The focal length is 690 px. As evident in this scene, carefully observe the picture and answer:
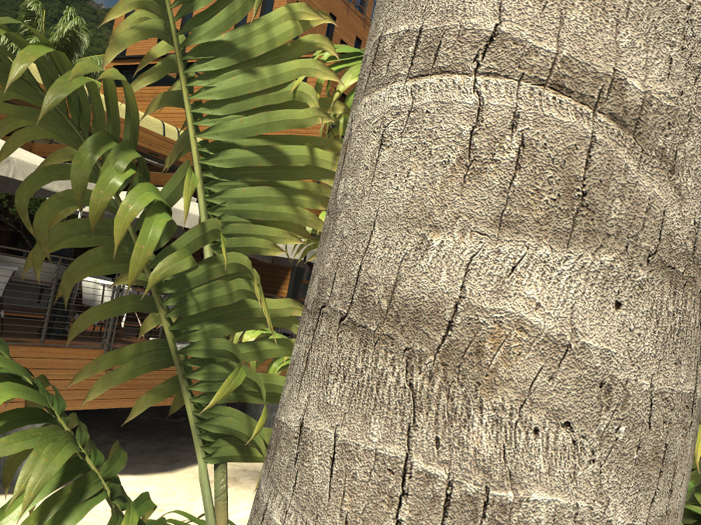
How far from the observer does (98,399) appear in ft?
26.7

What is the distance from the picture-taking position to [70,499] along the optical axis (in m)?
1.84

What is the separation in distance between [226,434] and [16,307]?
435 inches

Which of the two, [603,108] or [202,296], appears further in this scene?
[202,296]

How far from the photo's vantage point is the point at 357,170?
66 centimetres

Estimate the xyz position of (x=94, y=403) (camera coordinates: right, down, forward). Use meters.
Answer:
(-3.03, 1.66, 8.10)

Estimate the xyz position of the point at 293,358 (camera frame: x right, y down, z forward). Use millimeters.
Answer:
(-57, 96, 693)

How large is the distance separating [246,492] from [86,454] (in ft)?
26.6

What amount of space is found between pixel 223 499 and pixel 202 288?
0.66 m

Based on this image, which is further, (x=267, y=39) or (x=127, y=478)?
(x=127, y=478)

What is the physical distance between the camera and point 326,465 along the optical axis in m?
0.58

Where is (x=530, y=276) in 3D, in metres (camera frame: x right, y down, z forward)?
(0.14, 0.01, 0.54)

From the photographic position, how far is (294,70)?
2005 mm

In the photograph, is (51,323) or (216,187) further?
(51,323)

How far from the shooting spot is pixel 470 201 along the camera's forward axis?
560 millimetres

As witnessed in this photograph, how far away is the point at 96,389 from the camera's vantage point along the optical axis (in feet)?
7.31

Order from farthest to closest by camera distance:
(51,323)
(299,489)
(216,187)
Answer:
(51,323) → (216,187) → (299,489)

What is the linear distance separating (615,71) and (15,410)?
1.86 metres

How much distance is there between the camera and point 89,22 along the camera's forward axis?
39.2m

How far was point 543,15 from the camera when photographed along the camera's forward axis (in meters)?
0.57

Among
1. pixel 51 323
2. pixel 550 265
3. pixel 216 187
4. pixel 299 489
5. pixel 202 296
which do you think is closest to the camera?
pixel 550 265

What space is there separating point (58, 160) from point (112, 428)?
10424 millimetres

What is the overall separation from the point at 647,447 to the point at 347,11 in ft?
110
